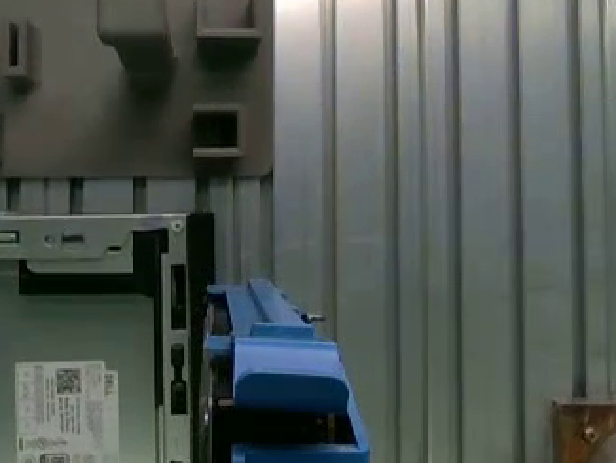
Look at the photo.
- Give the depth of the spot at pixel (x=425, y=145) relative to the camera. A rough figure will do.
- Somewhere near 0.49 m.
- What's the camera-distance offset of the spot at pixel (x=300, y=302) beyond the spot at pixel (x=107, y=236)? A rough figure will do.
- My estimate is 0.18 m.
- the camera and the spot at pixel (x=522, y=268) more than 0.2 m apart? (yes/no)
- Yes
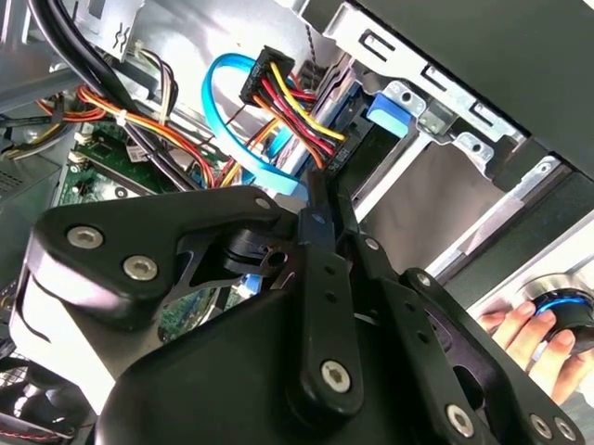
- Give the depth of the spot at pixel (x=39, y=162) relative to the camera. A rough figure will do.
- Somewhere near 0.33 m.
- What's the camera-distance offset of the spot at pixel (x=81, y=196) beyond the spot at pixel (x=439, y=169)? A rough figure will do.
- My estimate is 0.08 m.
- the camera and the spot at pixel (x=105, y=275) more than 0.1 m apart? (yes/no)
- No
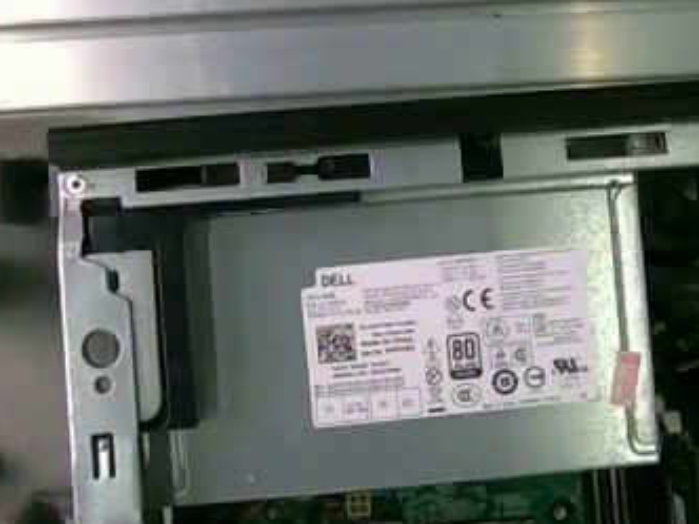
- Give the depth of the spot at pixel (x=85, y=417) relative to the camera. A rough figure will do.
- Somewhere near 0.21 m.
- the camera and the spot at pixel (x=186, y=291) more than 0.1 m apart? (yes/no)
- Yes
